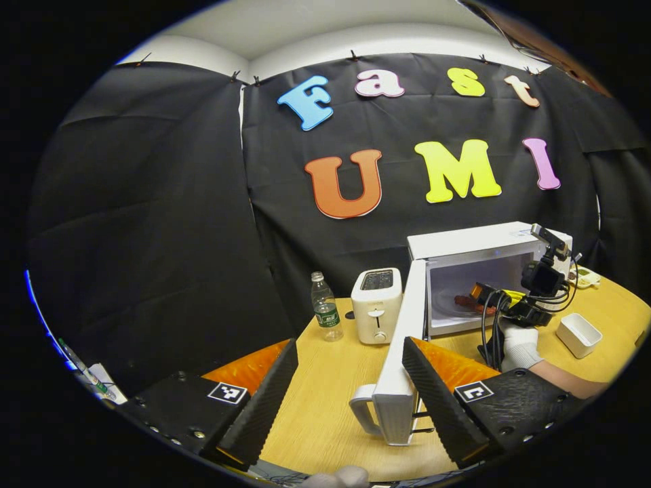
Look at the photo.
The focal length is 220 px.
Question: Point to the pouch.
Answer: Not in view.

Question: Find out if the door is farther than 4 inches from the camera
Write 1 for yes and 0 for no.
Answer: 1

